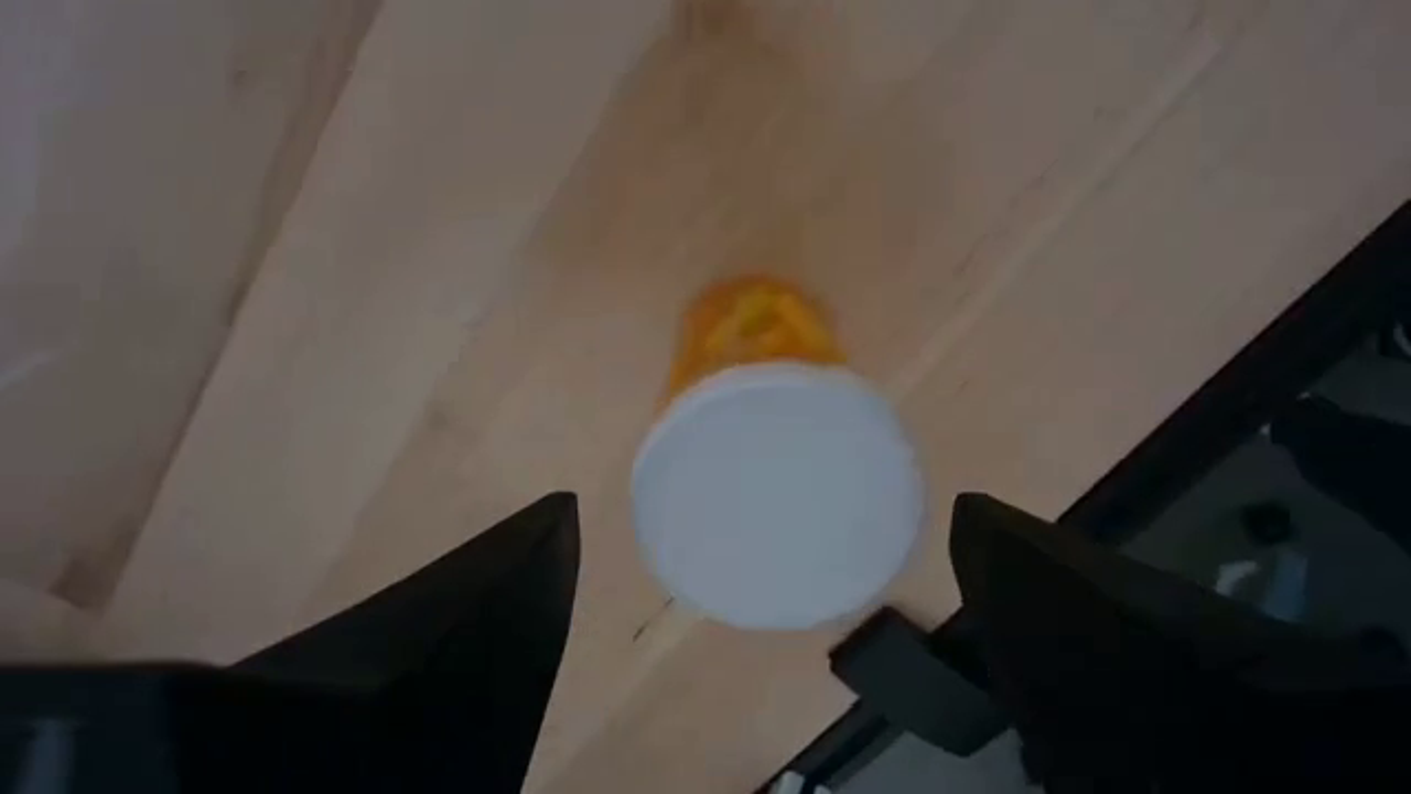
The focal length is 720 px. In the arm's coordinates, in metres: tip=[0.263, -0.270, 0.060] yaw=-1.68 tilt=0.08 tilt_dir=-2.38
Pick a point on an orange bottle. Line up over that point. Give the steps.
Orange bottle: pixel (761, 473)
Going straight down, the gripper lands at: (773, 519)
Gap right in the picture ≈ -0.002 m
Gap up in the picture ≈ 0.008 m
Picture right, in the arm's axes = (cos(yaw), sin(yaw)) = (cos(-1.68), sin(-1.68)) = (-0.109, -0.994)
Picture up, in the arm's axes = (-sin(yaw), cos(yaw)) = (0.994, -0.109)
Move = gap right × picture right + gap up × picture up = -0.002 × (-0.109, -0.994) + 0.008 × (0.994, -0.109) = (0.008, 0.001) m
Target = tip + move = (0.263, -0.270) + (0.008, 0.001) = (0.271, -0.269) m
Length of the move = √(0.008² + 0.001²) = 0.008 m
Lined up already (within 0.02 m)? 0.008 < 0.02, so yes
